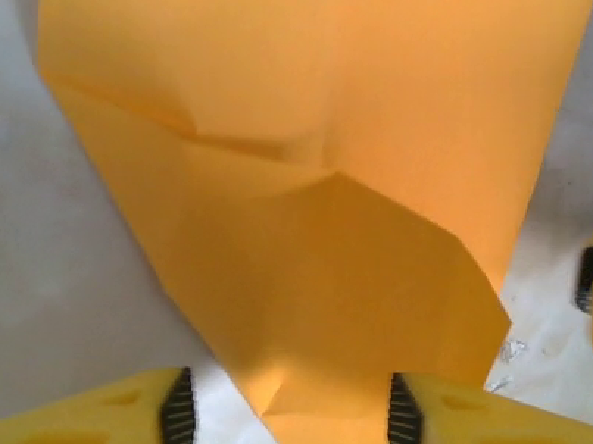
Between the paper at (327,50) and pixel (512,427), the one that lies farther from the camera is the paper at (327,50).
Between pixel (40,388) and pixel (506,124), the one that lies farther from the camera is pixel (506,124).
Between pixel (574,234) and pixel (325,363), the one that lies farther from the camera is pixel (574,234).
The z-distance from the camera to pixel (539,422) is 75 mm.
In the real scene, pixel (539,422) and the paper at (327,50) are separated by 73 mm, point to point.
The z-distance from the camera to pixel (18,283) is 94 mm.
